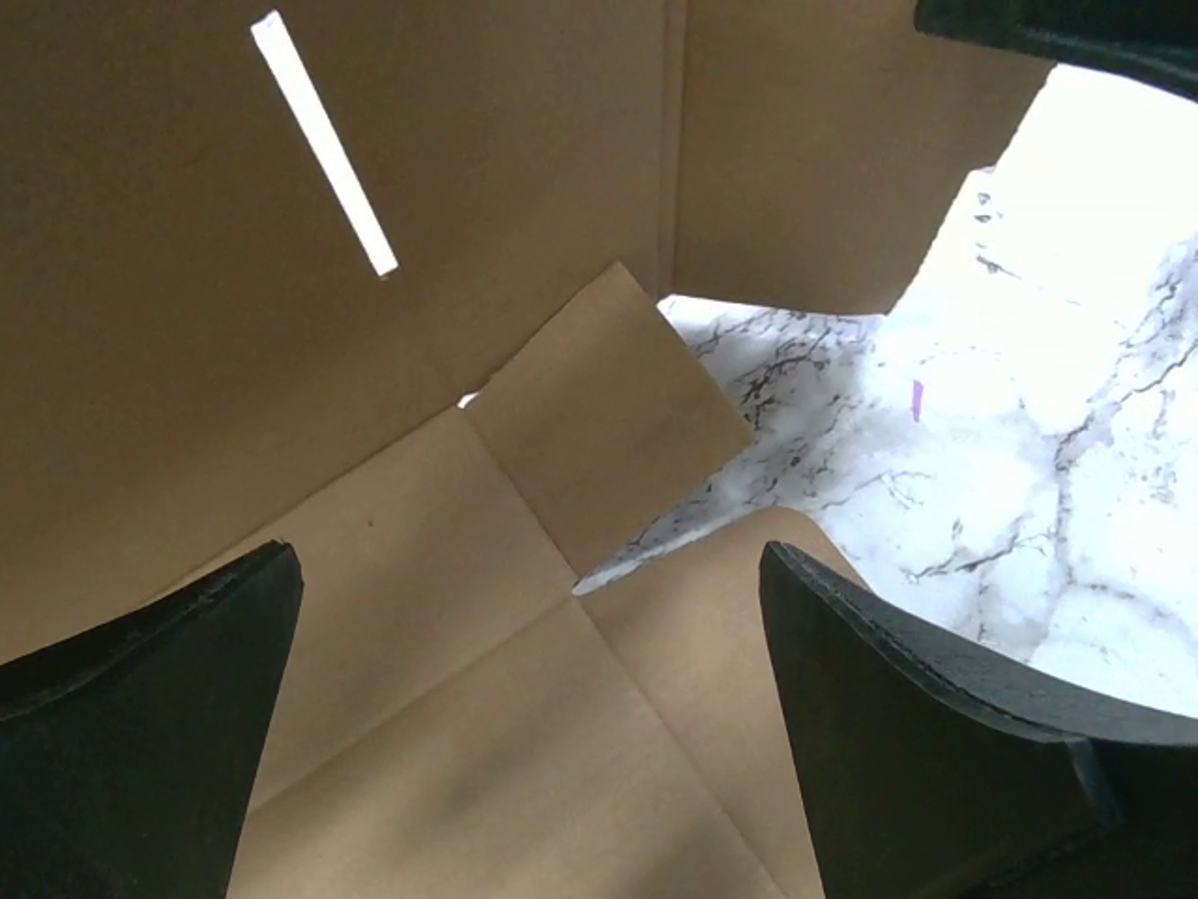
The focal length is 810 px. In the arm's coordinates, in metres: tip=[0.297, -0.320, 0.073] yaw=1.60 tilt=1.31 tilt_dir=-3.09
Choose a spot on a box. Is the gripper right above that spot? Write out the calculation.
Box: pixel (109, 369)
Spot straight below the gripper: (550, 631)
Error right in the picture ≈ -0.066 m
Error up in the picture ≈ 0.024 m
Picture right, in the arm's axes = (cos(yaw), sin(yaw)) = (cos(1.60), sin(1.60)) = (-0.029, 1.000)
Picture up, in the arm's axes = (-sin(yaw), cos(yaw)) = (-1.000, -0.029)
Move = error right × picture right + error up × picture up = -0.066 × (-0.029, 1.000) + 0.024 × (-1.000, -0.029) = (-0.022, -0.067) m
Target = tip + move = (0.297, -0.320) + (-0.022, -0.067) = (0.275, -0.387) m
Length of the move = √((-0.022)² + (-0.067)²) = 0.071 m
Lined up (within 0.02 m)? 0.071 ≥ 0.02, so no
